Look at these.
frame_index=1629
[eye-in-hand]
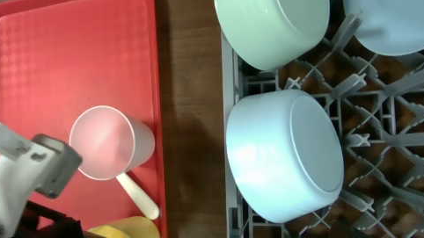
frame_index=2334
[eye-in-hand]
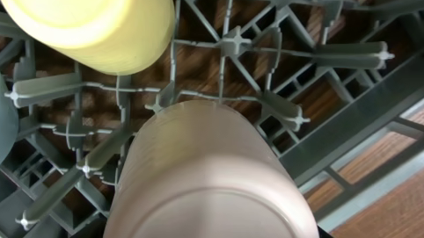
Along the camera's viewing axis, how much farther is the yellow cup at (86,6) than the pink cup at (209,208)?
3.6cm
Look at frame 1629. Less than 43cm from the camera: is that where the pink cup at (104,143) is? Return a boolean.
true
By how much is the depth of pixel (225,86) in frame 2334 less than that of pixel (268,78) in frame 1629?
9.4cm
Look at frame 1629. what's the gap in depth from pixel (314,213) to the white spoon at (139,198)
5.1cm
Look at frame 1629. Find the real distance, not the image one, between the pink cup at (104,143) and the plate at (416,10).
32.5cm
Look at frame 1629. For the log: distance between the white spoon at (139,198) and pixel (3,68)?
29.7cm
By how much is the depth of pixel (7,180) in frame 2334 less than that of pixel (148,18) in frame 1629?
15.0cm
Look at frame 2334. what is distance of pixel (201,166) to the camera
7.4cm
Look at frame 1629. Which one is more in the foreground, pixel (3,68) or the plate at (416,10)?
the plate at (416,10)
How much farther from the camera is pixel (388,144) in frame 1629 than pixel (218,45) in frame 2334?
8.8cm
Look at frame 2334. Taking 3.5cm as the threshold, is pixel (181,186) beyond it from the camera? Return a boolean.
true
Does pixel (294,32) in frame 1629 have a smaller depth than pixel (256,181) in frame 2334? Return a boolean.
false
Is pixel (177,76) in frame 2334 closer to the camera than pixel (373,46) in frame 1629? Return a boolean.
true
